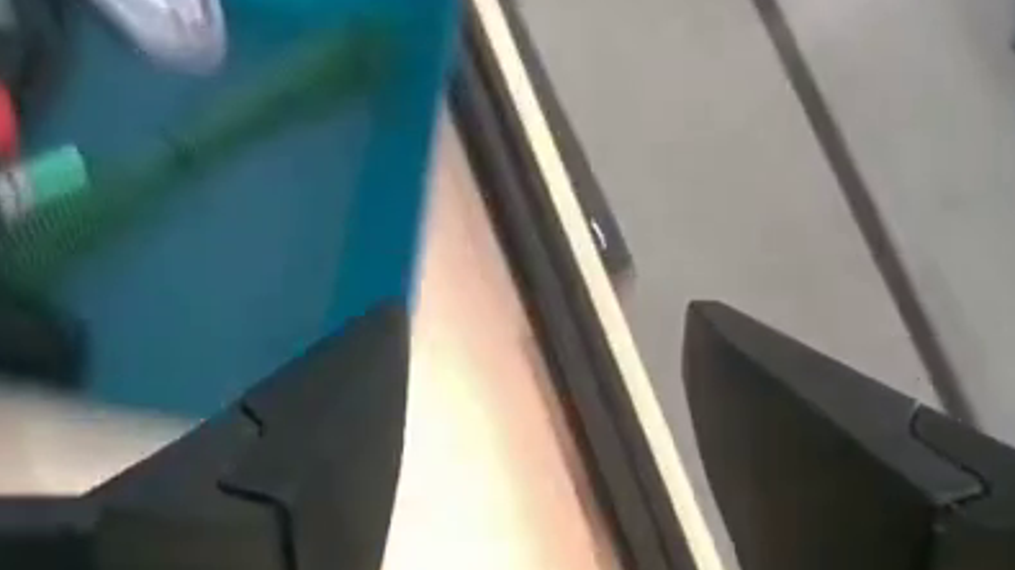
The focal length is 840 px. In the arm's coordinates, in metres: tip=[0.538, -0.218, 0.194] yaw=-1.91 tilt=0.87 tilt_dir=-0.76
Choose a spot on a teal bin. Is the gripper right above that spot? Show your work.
Teal bin: at (206, 60)
Where the gripper would land: (238, 460)
Gap right in the image: about -0.029 m
Gap up in the image: about 0.143 m
Image right, in the arm's axes = (cos(yaw), sin(yaw)) = (cos(-1.91), sin(-1.91)) = (-0.333, -0.943)
Image up, in the arm's axes = (-sin(yaw), cos(yaw)) = (0.943, -0.333)
Move = gap right * image right + gap up * image up = -0.029 * (-0.333, -0.943) + 0.143 * (0.943, -0.333) = (0.145, -0.020) m
Target = tip + move = (0.538, -0.218) + (0.145, -0.020) = (0.683, -0.238) m
Length of the move = sqrt(0.145^2 + (-0.020)^2) = 0.146 m
Lined up (within 0.02 m)? 0.146 >= 0.02, so no
